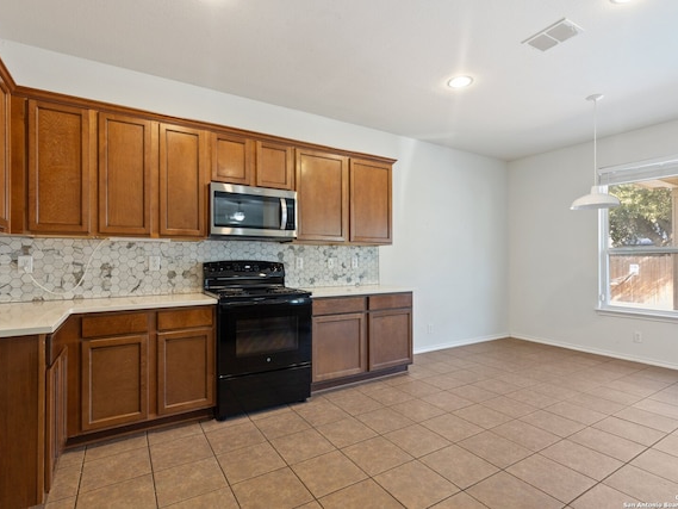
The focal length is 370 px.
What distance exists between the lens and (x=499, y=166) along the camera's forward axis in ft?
18.6

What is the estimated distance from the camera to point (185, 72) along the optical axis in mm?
3009

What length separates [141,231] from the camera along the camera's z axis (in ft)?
8.93

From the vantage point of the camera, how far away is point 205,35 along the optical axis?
2.52 m

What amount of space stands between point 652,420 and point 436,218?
2954 millimetres

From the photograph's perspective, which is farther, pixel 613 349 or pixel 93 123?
pixel 613 349

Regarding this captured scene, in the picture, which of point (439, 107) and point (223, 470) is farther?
point (439, 107)

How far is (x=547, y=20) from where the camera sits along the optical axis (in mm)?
2307

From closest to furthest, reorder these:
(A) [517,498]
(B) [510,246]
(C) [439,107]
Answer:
(A) [517,498]
(C) [439,107]
(B) [510,246]

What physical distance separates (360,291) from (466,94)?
207 centimetres

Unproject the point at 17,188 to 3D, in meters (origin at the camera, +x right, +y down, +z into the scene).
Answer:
(-2.03, -0.41, 2.37)

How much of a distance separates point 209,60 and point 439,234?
336 centimetres

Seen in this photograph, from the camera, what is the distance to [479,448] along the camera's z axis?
234cm

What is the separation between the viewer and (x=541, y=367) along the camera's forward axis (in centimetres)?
405

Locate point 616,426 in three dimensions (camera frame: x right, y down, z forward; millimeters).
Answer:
(2005, 1238, 2644)

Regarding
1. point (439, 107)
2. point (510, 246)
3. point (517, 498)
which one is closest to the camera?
point (517, 498)

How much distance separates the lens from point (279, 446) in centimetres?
239

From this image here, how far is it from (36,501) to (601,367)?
4.87 m

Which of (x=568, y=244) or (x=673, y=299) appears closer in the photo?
(x=673, y=299)

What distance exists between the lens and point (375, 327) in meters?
3.62

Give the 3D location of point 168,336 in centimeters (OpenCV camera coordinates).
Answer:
(-118, 57, 259)

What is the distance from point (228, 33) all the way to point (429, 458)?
9.90 feet

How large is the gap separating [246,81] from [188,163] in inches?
35.4
